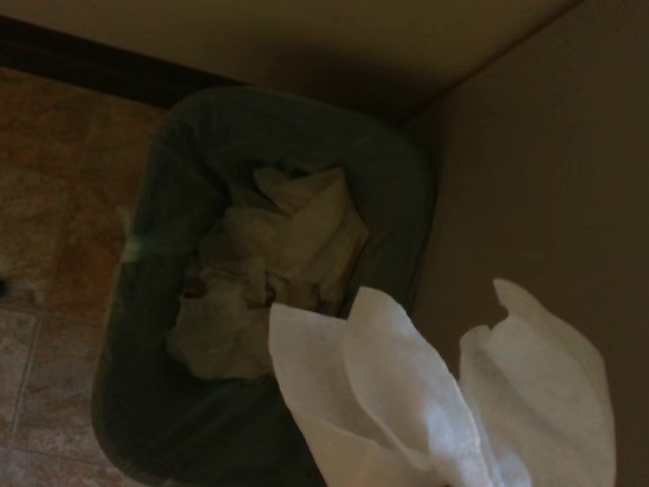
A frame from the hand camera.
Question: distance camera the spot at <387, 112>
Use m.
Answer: 0.73 meters

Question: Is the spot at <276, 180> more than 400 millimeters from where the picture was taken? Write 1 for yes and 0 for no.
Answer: 1

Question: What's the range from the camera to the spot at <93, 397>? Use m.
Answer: 0.53 meters

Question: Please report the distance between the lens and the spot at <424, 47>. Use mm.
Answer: 535 millimeters

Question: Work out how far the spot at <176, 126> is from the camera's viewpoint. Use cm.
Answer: 54 centimeters

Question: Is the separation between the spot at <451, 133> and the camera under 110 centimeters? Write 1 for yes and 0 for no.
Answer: 1

